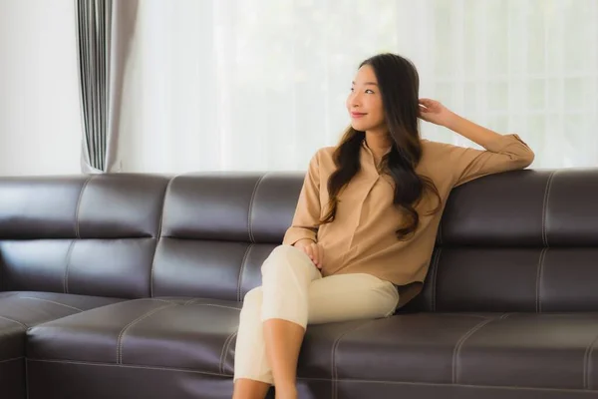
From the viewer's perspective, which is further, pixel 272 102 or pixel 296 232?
pixel 272 102

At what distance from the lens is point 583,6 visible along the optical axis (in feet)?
10.7

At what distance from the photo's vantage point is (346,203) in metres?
2.88

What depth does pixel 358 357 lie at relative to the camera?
2.35 metres

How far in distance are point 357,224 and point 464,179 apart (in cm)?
38

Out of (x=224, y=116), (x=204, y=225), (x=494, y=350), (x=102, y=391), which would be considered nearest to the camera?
(x=494, y=350)

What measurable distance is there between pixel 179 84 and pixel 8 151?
1.06 metres

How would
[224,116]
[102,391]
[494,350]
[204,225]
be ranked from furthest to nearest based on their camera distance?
[224,116], [204,225], [102,391], [494,350]

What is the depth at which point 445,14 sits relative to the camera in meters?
3.46

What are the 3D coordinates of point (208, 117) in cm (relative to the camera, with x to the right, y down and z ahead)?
(-38, -35, 395)

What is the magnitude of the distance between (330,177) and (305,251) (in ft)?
0.87

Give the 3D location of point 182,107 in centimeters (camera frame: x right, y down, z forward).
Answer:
(-50, -40, 399)

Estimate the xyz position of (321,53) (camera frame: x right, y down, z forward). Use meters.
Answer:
(0.09, -0.58, 3.69)

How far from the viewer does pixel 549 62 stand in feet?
10.9

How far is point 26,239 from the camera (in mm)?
3676

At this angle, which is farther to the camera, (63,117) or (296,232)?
(63,117)

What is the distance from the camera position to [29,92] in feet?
14.5

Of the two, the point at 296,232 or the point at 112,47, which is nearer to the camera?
the point at 296,232

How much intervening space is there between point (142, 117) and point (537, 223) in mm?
1946

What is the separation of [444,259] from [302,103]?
1113mm

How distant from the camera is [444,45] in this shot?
348 centimetres

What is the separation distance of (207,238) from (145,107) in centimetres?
98

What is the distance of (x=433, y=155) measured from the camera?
2.87 m
